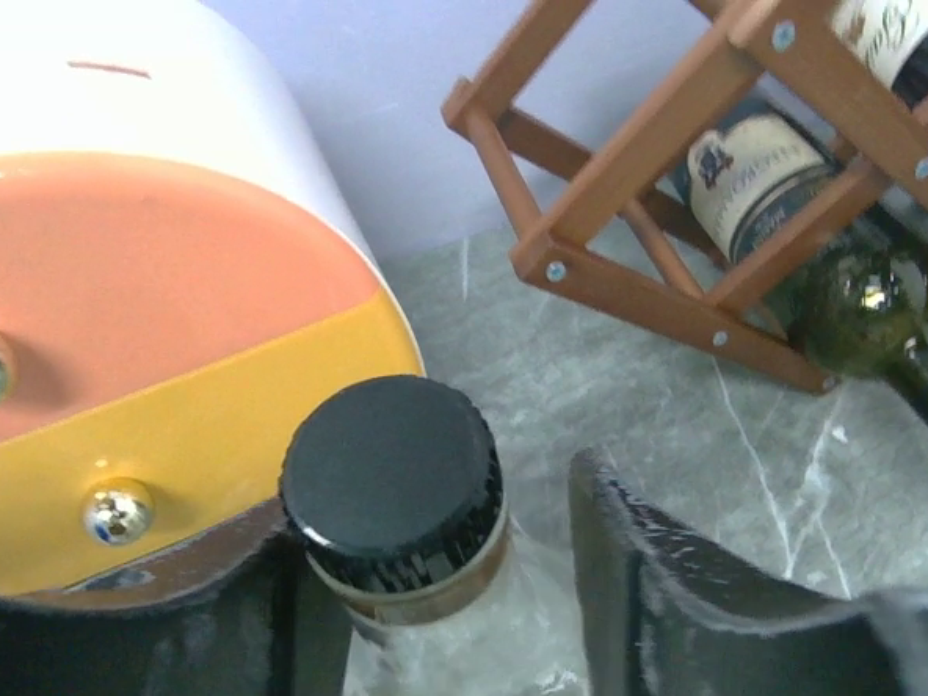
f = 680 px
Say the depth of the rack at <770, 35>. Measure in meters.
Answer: The depth is 0.203 m.
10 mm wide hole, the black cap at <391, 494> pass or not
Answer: no
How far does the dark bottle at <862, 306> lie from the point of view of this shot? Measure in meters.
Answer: Depth: 0.301 m.
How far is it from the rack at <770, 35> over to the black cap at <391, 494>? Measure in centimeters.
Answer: Somewhere around 19.2 cm.
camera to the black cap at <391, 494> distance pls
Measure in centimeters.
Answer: I'd say 8.8 cm.
